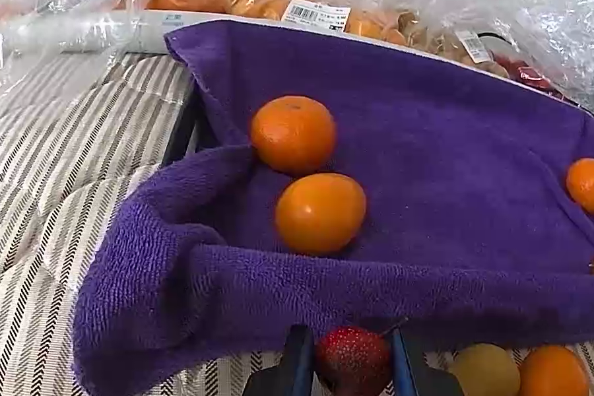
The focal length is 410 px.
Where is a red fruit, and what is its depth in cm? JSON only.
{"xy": [352, 358], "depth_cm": 11.0}
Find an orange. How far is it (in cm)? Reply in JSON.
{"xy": [319, 214], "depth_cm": 14.8}
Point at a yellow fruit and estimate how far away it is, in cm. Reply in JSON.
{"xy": [488, 373], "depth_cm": 12.8}
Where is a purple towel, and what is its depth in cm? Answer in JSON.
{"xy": [473, 241], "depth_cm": 20.0}
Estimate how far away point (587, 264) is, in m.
0.21
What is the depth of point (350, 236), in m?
0.16
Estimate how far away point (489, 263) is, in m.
0.19
